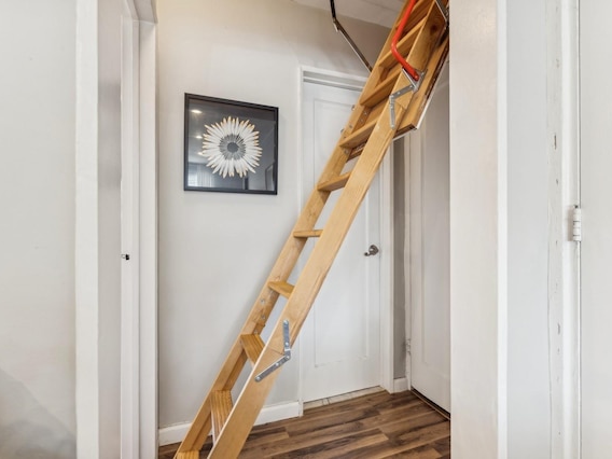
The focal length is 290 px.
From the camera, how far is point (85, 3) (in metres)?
0.55

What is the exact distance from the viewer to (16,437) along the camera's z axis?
53cm

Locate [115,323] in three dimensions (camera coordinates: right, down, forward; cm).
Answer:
(-43, 21, 67)

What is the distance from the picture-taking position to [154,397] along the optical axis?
1.38m

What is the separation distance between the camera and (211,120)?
5.24 ft

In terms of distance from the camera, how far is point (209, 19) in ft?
5.26

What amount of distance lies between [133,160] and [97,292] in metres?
0.94

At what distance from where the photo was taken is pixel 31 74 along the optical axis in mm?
532

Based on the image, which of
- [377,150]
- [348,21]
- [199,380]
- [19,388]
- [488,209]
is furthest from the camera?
[348,21]

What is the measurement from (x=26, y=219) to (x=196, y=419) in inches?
43.4

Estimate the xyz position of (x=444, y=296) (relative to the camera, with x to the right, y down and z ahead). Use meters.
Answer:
(0.85, 0.41, 1.80)

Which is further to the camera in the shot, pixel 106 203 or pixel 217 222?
pixel 217 222

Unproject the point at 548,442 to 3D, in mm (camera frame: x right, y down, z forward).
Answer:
(685, 600, 827)

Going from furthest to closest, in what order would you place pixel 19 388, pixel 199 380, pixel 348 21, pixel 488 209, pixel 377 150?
pixel 348 21 > pixel 199 380 > pixel 377 150 > pixel 488 209 > pixel 19 388

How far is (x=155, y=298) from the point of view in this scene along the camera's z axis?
4.61 feet

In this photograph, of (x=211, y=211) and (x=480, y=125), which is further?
(x=211, y=211)

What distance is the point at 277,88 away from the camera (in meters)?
1.74

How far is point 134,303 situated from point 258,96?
50.0 inches

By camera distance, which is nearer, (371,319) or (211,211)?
(211,211)

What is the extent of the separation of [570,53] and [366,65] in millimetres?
1166

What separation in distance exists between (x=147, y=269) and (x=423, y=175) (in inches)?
67.6

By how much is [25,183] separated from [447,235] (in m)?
1.87

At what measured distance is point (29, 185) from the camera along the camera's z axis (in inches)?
21.1
